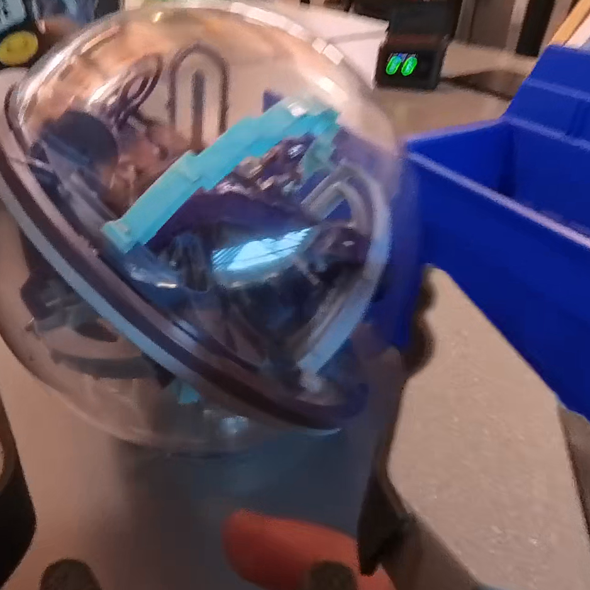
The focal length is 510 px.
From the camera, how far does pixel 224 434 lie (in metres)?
0.125

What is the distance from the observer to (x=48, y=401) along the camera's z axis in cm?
22.0

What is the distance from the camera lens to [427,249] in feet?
0.737

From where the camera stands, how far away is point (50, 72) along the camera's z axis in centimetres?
12.8

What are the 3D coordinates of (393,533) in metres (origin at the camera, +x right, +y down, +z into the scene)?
(0.012, 0.032, 0.072)

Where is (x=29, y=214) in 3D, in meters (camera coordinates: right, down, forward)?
(-0.057, -0.017, 0.100)

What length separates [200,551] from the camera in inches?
6.87

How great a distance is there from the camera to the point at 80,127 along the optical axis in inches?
4.65

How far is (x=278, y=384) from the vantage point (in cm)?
11.0

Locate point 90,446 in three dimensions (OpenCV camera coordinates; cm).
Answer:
(-8.8, 6.5, 20.3)

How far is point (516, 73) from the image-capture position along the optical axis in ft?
2.379

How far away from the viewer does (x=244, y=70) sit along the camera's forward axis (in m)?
0.134
